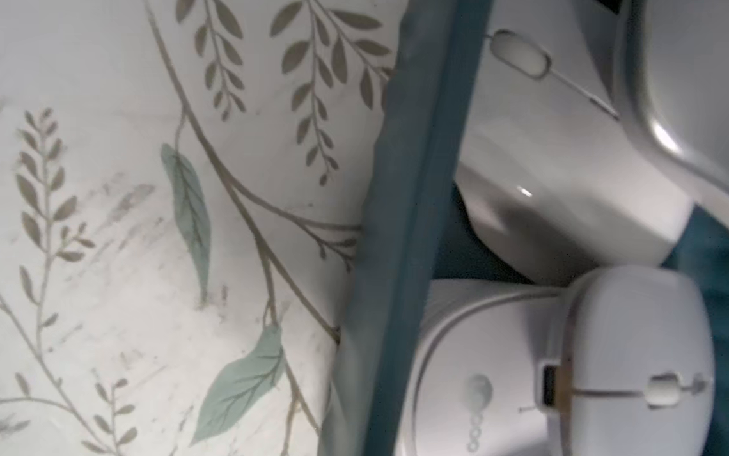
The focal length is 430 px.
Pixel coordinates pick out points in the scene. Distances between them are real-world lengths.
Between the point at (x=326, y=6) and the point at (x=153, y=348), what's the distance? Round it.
About 10 centimetres.
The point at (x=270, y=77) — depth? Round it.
About 12 centimetres.
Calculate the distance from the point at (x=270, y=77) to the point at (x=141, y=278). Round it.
About 6 centimetres.
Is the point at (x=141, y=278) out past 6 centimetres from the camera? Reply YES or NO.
YES.
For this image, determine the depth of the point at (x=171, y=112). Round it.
About 11 centimetres.
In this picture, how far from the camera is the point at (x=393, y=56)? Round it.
About 13 centimetres.
